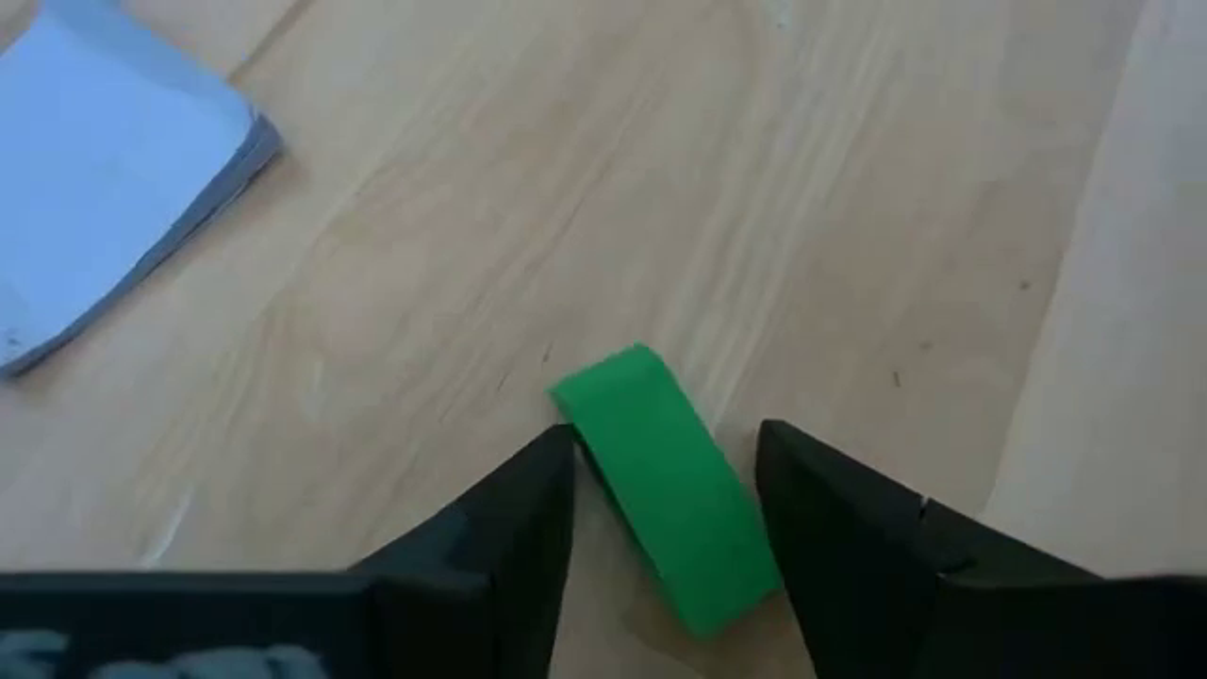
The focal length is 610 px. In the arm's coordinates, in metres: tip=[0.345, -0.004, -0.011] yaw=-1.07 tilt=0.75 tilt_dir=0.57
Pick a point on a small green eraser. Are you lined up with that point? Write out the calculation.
Small green eraser: pixel (668, 489)
Spot straight below the gripper: (663, 445)
Offset right in the image ≈ 0.000 m
Offset up in the image ≈ -0.008 m
Image right, in the arm's axes = (cos(yaw), sin(yaw)) = (cos(-1.07), sin(-1.07)) = (0.480, -0.877)
Image up, in the arm's axes = (-sin(yaw), cos(yaw)) = (0.877, 0.480)
Move = offset right × image right + offset up × image up = 0.000 × (0.480, -0.877) + (-0.008) × (0.877, 0.480) = (-0.007, -0.004) m
Goal = tip + move = (0.345, -0.004) + (-0.007, -0.004) = (0.338, -0.008) m
Length of the move = √((-0.007)² + (-0.004)²) = 0.008 m
Lined up (within 0.02 m)? 0.008 < 0.02, so yes
